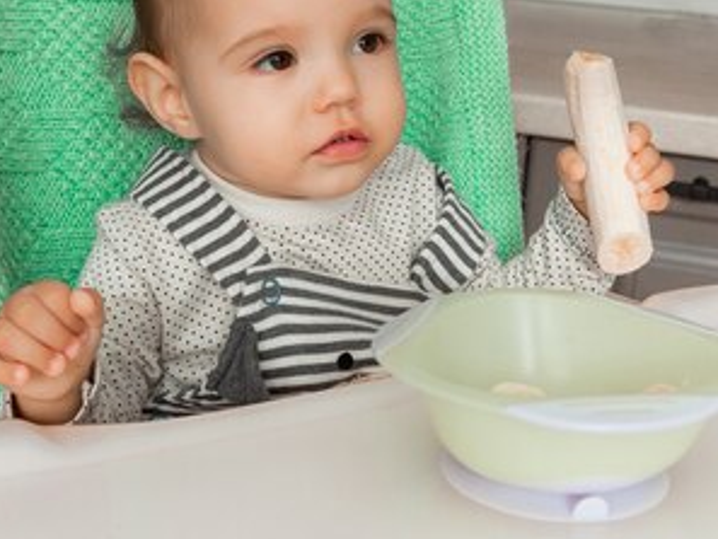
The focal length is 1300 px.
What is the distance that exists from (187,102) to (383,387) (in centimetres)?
28

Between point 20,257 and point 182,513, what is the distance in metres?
0.41

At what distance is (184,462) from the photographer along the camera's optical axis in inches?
22.9

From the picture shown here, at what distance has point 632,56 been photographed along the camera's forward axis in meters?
1.35

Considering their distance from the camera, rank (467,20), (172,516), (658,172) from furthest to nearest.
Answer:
(467,20) → (658,172) → (172,516)

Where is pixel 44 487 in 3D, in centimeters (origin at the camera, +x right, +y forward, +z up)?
(-13, 56, -9)

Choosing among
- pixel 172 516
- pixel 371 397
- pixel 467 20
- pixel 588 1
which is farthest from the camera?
pixel 588 1

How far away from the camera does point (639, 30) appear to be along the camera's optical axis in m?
1.49

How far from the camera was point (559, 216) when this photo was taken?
93cm

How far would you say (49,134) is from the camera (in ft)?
2.90

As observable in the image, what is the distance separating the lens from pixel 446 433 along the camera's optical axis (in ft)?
1.80

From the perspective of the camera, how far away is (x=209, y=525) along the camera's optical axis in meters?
0.53

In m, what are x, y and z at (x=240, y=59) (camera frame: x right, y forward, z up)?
(-0.07, 0.80, 0.13)

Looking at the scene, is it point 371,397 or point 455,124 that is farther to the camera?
point 455,124

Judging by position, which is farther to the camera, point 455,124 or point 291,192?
point 455,124

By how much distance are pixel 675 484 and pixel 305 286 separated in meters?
0.34

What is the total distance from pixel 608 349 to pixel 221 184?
359 mm

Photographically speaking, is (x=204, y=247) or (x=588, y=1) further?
(x=588, y=1)

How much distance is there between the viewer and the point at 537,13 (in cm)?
158

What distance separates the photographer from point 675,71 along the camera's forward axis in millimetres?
1292

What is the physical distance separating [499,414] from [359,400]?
0.15 meters

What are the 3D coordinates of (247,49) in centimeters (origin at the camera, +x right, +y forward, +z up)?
(-7, 80, 14)

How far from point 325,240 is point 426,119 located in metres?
0.17
